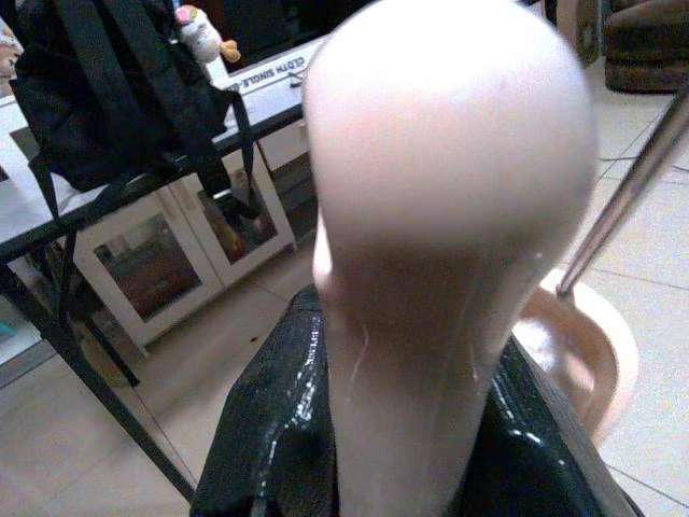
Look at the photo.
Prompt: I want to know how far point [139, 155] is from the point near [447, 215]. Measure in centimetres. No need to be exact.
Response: 69cm.

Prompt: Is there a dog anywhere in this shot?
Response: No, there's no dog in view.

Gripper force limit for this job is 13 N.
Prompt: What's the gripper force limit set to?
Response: The gripper force limit is 13 N.

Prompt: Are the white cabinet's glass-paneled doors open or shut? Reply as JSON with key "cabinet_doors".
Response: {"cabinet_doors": "shut"}

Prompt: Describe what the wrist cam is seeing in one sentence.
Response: A pale rounded object fills the middle of an indoor view with a tiled floor, a black bag on a table, a white cabinet with glass-paneled doors and a pinkish round container at the right.

